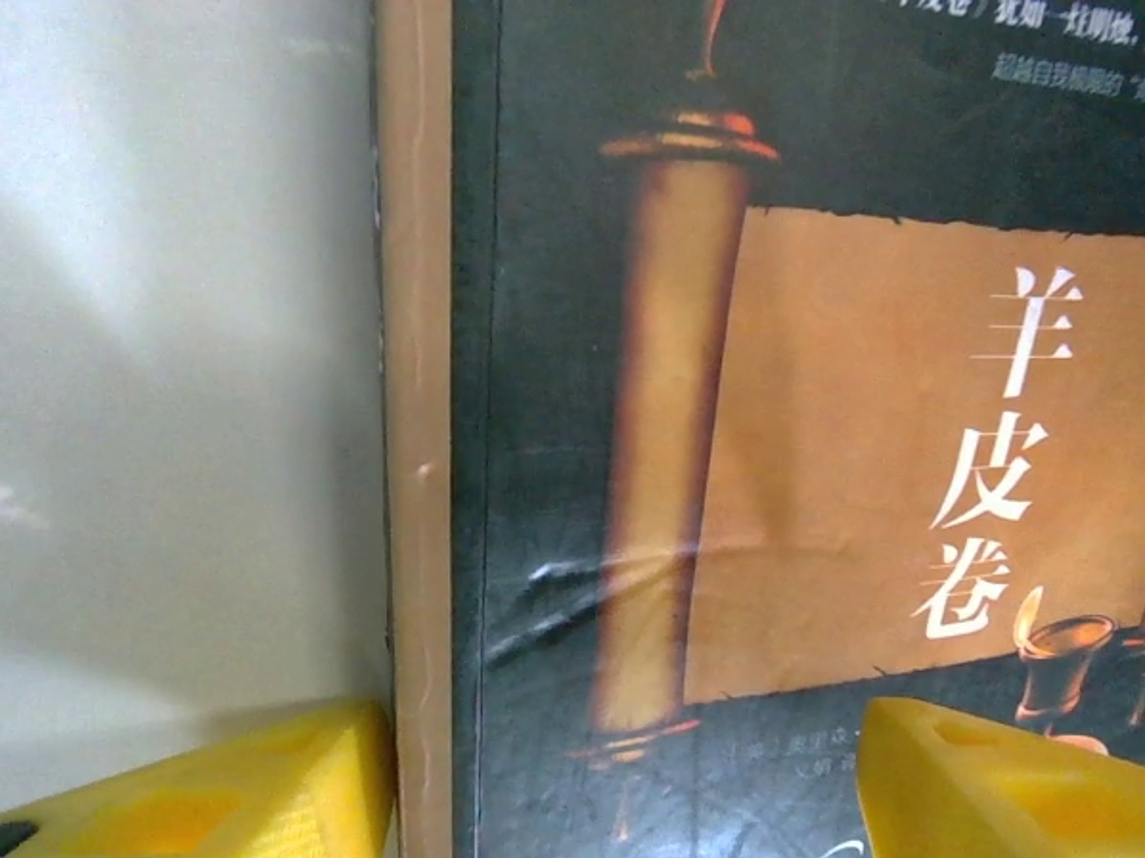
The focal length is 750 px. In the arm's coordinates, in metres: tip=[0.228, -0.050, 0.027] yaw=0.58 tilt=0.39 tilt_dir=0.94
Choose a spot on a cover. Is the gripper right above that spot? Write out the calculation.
Cover: pixel (822, 477)
Going straight down, the gripper lands at: (627, 734)
Gap right in the image ≈ 0.021 m
Gap up in the image ≈ 0.033 m
Image right, in the arm's axes = (cos(yaw), sin(yaw)) = (cos(0.58), sin(0.58)) = (0.836, 0.548)
Image up, in the arm's axes = (-sin(yaw), cos(yaw)) = (-0.548, 0.836)
Move = gap right × image right + gap up × image up = 0.021 × (0.836, 0.548) + 0.033 × (-0.548, 0.836) = (-0.001, 0.039) m
New position = tip + move = (0.228, -0.050) + (-0.001, 0.039) = (0.227, -0.011) m
Distance to move = √((-0.001)² + 0.039²) = 0.039 m
Lined up (within 0.02 m)? 0.039 ≥ 0.02, so no
